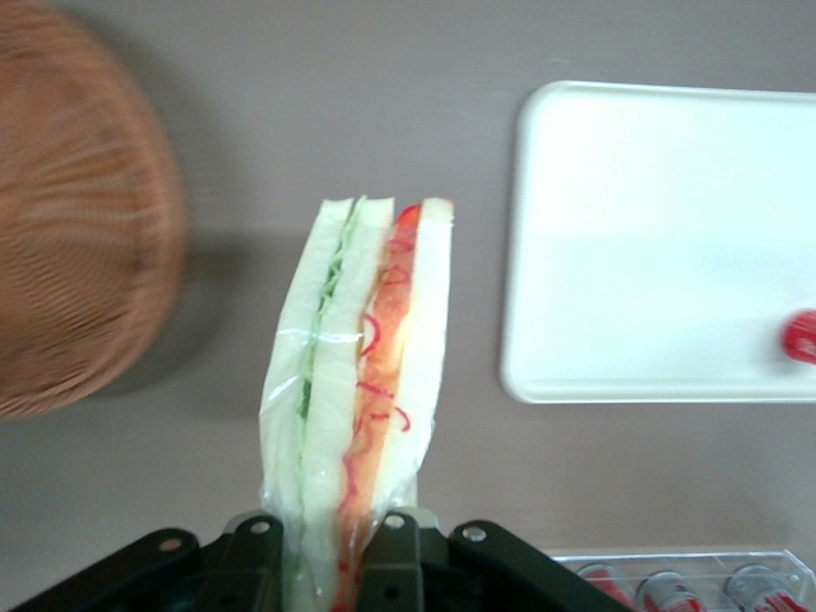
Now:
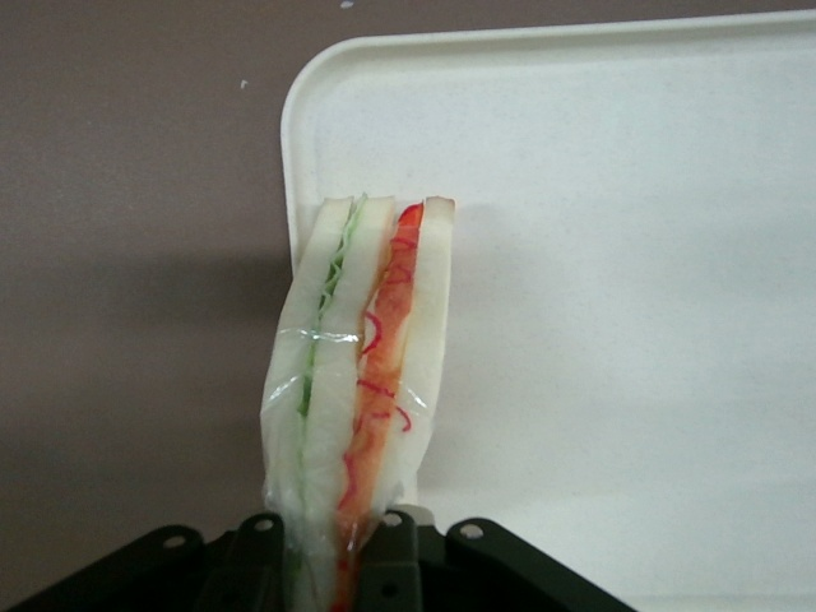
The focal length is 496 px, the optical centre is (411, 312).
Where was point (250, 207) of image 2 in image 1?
[491, 158]
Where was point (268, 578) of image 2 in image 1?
on the gripper
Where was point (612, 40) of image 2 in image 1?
[681, 91]
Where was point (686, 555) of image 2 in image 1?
[682, 357]
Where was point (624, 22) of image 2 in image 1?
[687, 83]
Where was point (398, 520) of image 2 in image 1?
on the gripper
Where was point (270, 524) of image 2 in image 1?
on the gripper
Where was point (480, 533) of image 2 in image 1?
on the gripper
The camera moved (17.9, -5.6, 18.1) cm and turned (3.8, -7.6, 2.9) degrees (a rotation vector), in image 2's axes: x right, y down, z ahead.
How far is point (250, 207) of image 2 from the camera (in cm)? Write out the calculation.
Same point in image 1: (491, 158)
Lens distortion: small
Without the rotation = (491, 158) rotated by (-3.8, 7.6, -2.9) degrees = (551, 184)
Shift in x = 551 − 250 = 301 px
Pixels from centre = 551 − 411 = 140 px
Depth = (focal length × move right − pixels from centre × move ahead) / shift = (496 × 17.9 − 140 × 18.1) / 301 = (8878.4 − 2534) / 301 = 6344.4 / 301 = 21.1 cm
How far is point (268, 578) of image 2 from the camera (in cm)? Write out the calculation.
Same point in image 1: it moves with the camera, so can't triangulate
Estimated depth ≈ 9.2 cm
